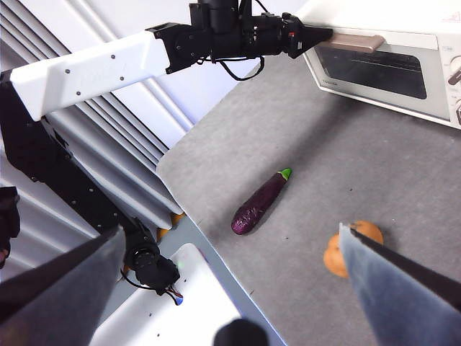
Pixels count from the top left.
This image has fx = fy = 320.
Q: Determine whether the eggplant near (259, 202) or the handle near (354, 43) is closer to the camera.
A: the handle
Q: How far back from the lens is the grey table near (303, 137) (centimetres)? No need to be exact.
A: 71 cm
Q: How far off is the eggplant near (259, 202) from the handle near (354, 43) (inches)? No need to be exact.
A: 12 in
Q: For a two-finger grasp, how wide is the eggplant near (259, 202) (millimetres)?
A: 41 mm
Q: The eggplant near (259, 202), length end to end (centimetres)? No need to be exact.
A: 17 cm
